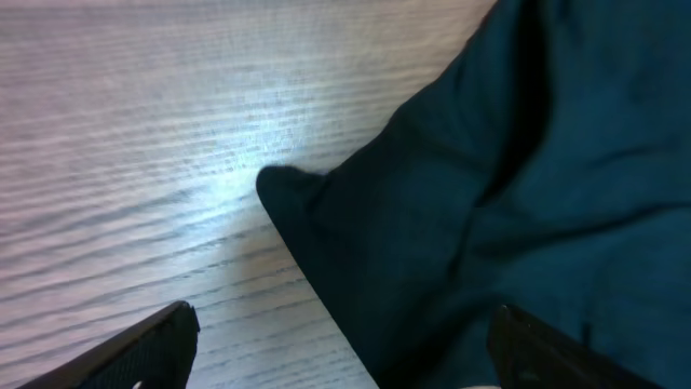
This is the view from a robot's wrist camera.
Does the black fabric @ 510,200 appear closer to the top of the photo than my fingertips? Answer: yes
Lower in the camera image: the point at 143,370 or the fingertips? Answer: the point at 143,370
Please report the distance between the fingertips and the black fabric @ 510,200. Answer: approx 0.12 m
